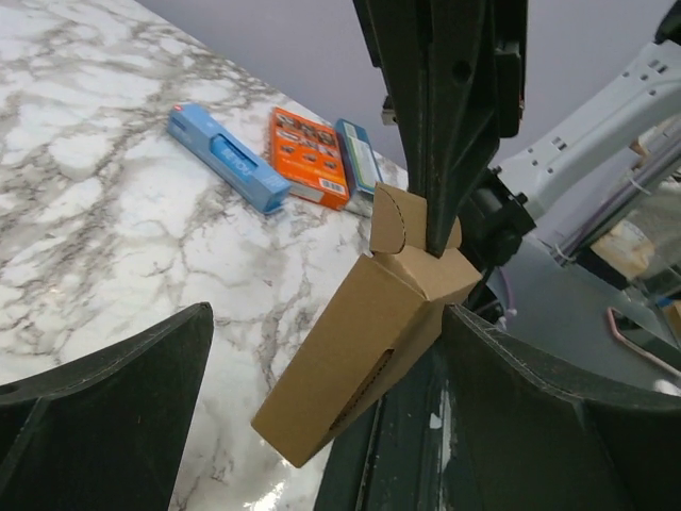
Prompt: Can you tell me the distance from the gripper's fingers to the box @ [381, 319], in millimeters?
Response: 22 mm

